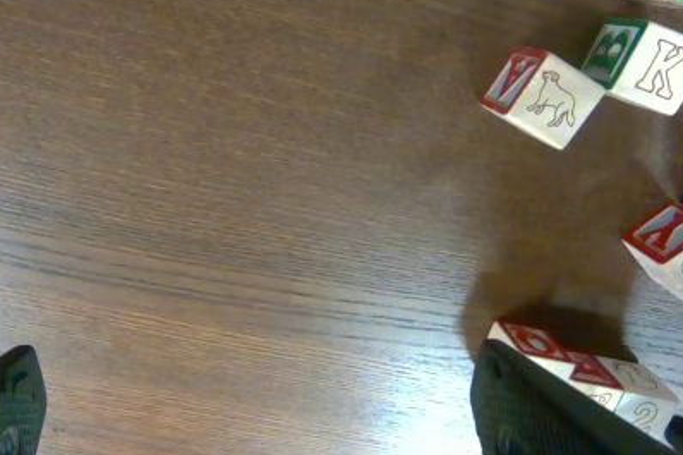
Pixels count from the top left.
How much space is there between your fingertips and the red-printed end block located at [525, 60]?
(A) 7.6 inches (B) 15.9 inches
(A)
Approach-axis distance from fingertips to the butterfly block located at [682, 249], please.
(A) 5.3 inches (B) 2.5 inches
(A)
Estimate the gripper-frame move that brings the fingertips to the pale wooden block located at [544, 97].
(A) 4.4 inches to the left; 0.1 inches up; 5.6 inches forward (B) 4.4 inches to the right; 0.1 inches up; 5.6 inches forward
(B)
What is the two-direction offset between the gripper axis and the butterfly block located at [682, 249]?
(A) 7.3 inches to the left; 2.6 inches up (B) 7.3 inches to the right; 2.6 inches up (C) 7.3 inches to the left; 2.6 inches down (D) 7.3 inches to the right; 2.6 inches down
(D)
